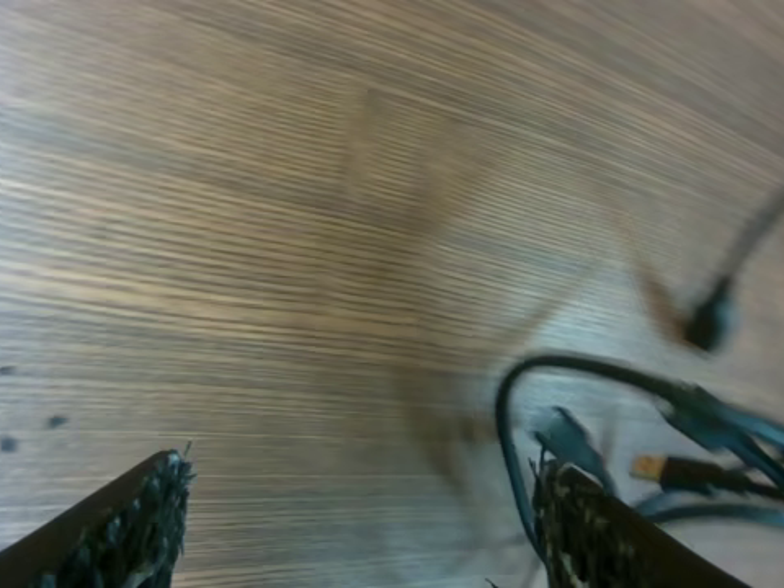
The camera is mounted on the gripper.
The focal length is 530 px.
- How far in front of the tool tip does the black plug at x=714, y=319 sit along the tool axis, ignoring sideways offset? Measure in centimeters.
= 19.3
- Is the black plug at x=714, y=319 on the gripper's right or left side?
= right
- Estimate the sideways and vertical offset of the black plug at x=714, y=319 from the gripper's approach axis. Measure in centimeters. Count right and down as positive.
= (19.7, 7.2)
